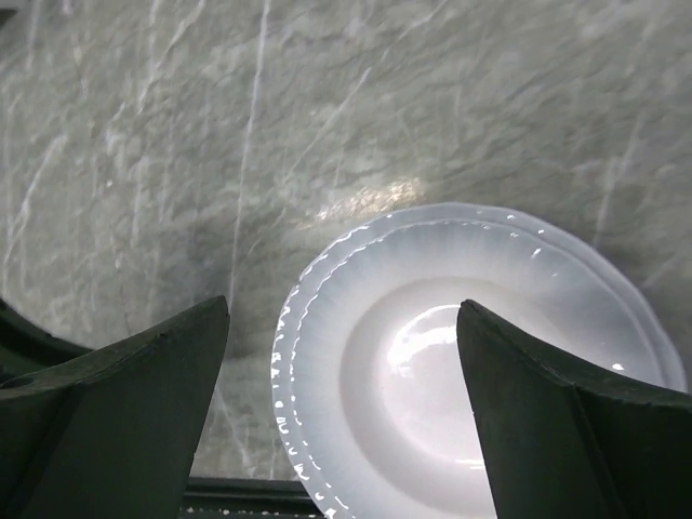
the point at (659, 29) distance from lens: 20.5 centimeters
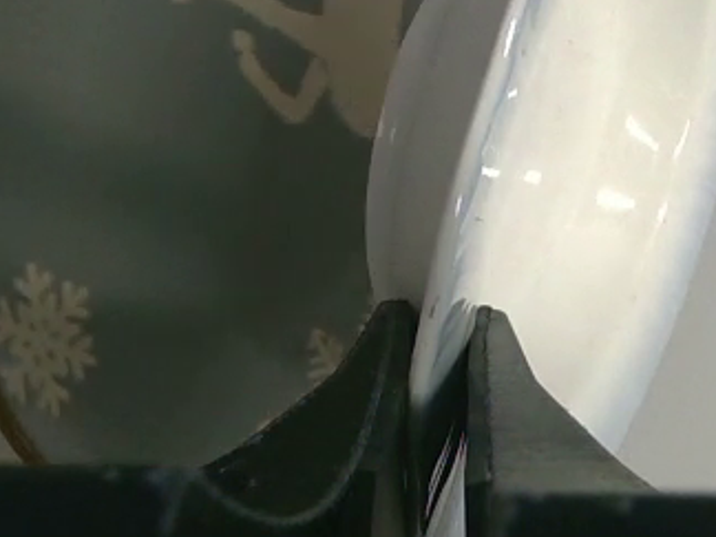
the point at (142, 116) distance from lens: 16.7 centimeters
